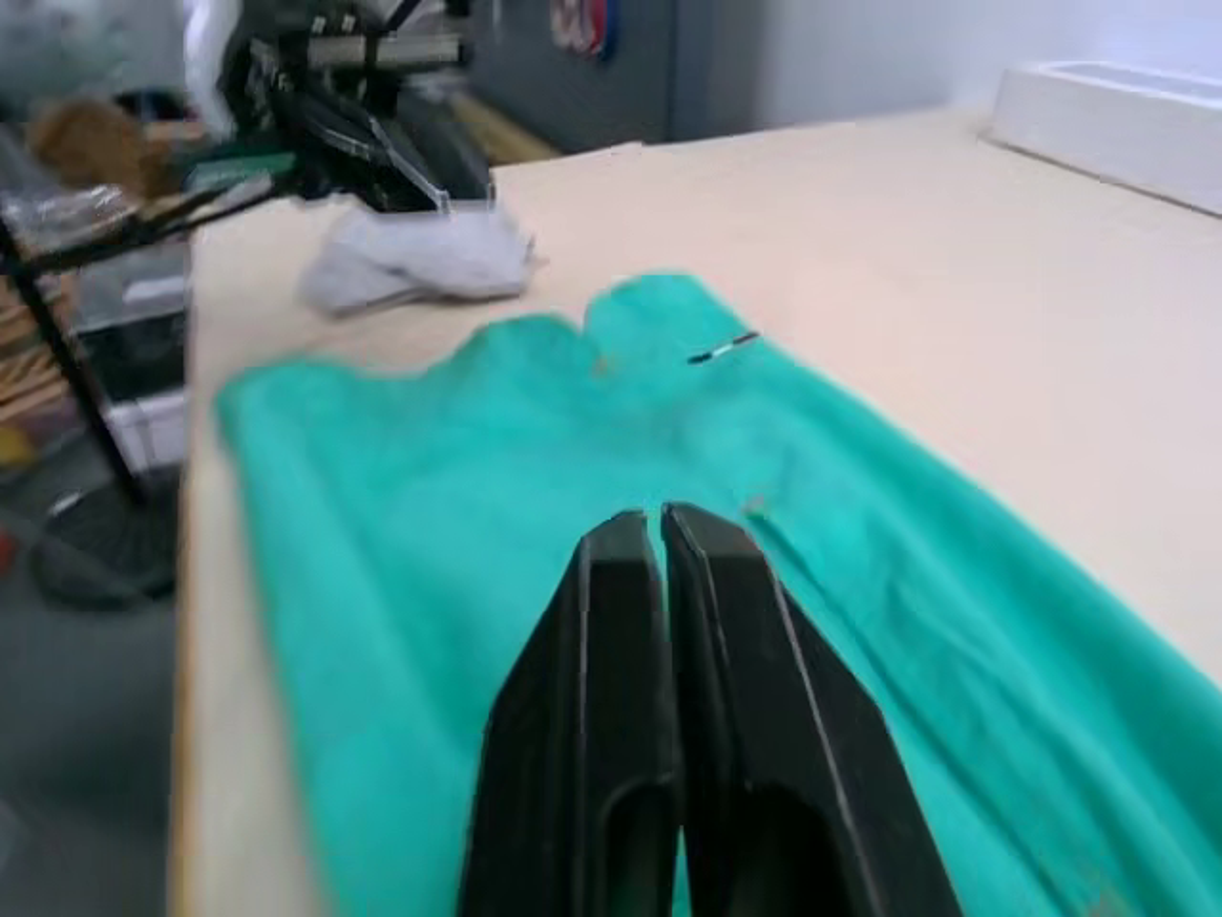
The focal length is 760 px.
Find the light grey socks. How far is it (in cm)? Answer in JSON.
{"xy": [415, 256], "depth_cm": 44.9}
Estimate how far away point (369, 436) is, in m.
0.277
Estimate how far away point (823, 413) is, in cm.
28.4
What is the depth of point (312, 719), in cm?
18.1
